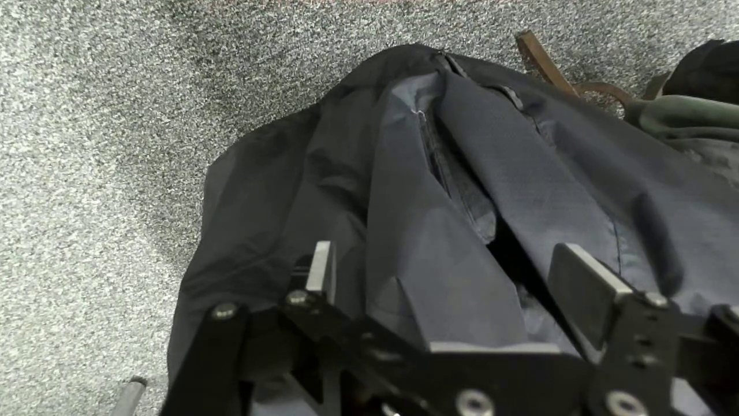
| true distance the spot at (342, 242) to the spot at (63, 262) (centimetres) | 96.2 |
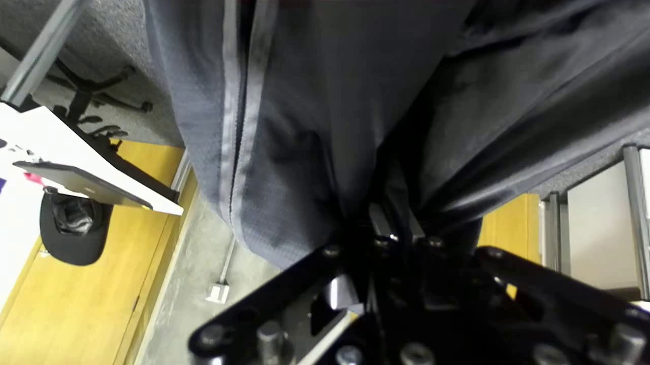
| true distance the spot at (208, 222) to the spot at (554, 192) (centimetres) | 208.5 |
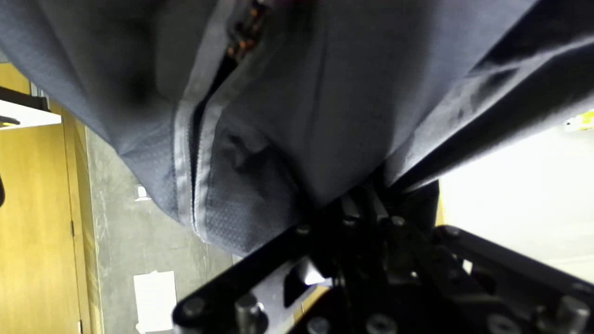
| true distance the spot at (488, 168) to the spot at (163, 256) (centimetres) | 208.9 |
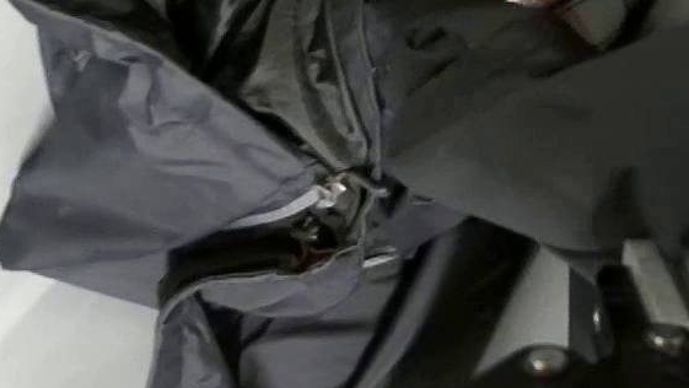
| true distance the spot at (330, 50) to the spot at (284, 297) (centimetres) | 17.1 |
